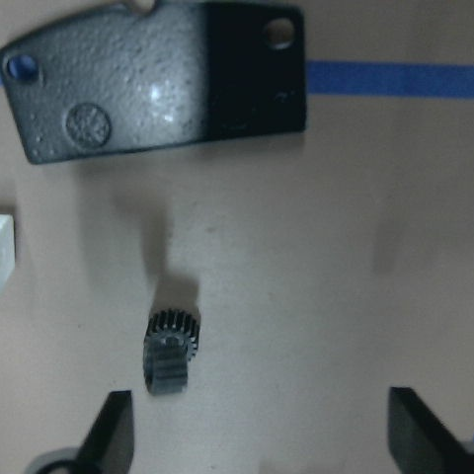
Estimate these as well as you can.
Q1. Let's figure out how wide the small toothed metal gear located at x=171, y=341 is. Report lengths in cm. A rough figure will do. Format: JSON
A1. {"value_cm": 2}

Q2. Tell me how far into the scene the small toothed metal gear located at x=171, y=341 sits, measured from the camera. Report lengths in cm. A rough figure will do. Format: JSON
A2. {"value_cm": 18}

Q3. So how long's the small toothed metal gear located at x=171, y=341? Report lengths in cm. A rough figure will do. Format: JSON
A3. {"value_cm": 3}

